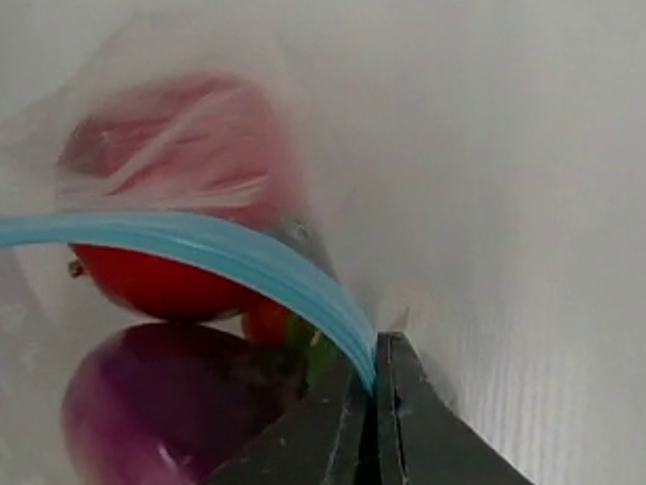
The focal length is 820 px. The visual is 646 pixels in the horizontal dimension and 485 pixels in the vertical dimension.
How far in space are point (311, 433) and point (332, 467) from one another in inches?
0.41

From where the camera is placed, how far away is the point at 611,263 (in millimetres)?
341

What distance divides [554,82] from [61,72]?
20.4 cm

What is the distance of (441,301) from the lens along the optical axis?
1.098ft

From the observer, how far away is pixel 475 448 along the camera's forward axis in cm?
9.3

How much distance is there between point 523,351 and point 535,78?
0.117 meters

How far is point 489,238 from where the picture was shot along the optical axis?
1.112ft

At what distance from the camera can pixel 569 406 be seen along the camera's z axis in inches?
13.11

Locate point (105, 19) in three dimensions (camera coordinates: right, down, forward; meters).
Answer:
(-0.087, -0.090, 0.341)

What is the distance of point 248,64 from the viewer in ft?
1.120

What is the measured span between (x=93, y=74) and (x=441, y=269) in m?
0.160

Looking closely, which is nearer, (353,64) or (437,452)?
(437,452)

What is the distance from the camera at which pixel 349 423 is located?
0.101 meters

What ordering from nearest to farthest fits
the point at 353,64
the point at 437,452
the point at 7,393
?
the point at 437,452 → the point at 7,393 → the point at 353,64

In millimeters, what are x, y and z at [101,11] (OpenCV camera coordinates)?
(-89, -94, 341)

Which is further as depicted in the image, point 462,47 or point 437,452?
point 462,47

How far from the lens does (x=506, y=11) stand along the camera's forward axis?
1.151ft

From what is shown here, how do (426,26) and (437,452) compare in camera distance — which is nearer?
(437,452)

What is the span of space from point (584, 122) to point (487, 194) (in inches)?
2.13

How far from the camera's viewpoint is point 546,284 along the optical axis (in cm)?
33.8

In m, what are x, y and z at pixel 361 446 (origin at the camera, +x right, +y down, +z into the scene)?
(0.005, 0.024, 0.096)

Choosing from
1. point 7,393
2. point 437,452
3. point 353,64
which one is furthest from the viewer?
point 353,64

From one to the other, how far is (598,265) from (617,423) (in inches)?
2.60
